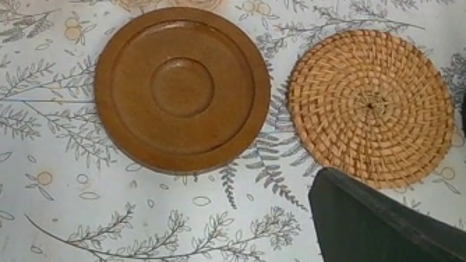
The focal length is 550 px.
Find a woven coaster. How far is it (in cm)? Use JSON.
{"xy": [370, 103], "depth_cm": 34.4}
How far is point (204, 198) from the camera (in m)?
0.32
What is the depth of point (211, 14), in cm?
35.1
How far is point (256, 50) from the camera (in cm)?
34.5
